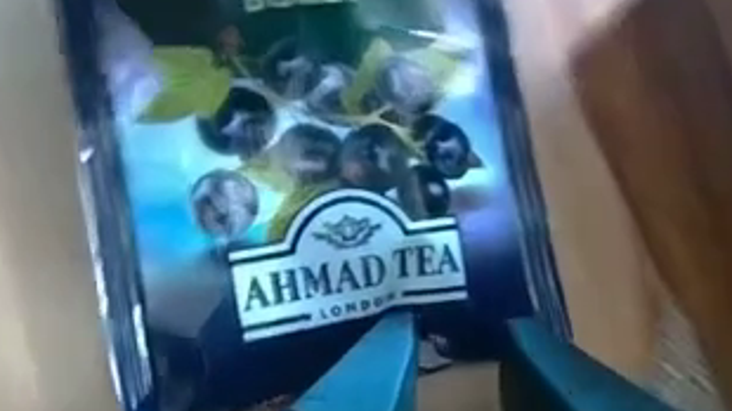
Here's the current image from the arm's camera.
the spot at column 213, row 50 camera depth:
3.8 inches
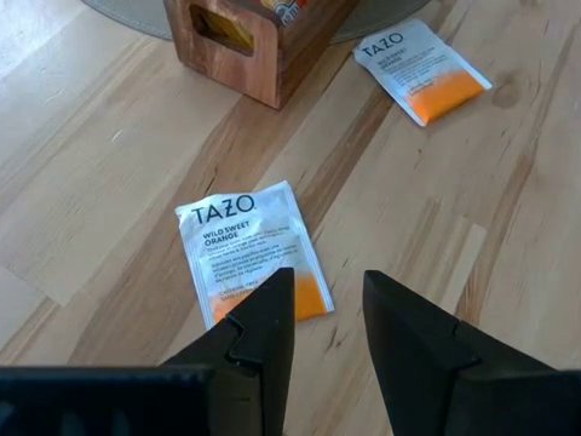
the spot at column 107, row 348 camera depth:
7.6 inches
